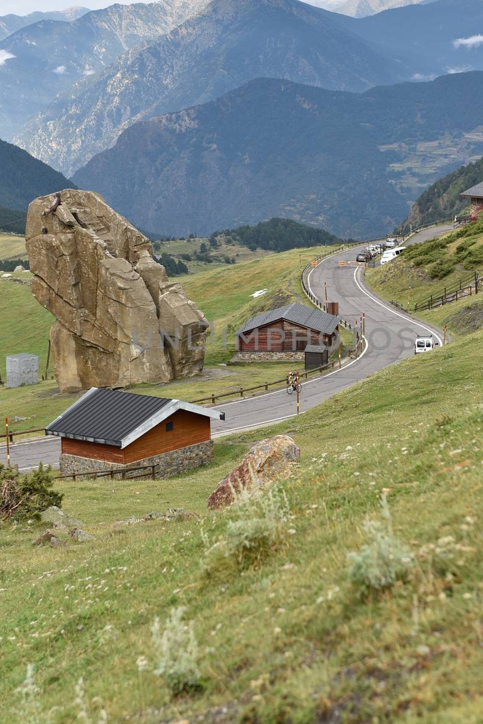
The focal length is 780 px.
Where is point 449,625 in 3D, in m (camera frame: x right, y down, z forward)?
(2.18, 2.76, 8.22)

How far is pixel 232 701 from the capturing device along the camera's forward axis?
8.73m

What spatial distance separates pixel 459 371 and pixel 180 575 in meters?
29.3

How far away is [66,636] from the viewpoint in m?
13.4

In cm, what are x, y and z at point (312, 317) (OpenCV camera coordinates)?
(686, -433, 7550)

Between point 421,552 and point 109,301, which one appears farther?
point 109,301

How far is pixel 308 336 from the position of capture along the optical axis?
243 feet

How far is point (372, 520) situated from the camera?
12153mm

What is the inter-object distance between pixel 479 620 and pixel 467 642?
36cm

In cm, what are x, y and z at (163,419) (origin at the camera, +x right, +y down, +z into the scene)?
(-403, 297, 4087)

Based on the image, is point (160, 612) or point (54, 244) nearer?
point (160, 612)

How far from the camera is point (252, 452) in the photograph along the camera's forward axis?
22713mm

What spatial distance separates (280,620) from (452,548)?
2.31 m

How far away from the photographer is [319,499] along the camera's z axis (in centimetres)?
1496

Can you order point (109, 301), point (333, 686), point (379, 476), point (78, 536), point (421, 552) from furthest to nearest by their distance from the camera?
point (109, 301) > point (78, 536) > point (379, 476) > point (421, 552) > point (333, 686)

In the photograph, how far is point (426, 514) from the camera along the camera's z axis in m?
11.5

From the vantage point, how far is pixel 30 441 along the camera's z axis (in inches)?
2176

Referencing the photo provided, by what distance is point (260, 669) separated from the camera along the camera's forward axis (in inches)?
355

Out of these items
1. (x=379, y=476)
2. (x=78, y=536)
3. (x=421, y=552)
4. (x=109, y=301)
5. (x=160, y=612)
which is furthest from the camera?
(x=109, y=301)

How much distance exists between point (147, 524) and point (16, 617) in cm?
877

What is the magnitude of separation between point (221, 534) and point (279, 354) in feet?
199

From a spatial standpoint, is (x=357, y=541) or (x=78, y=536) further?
(x=78, y=536)

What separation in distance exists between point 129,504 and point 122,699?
72.6 ft
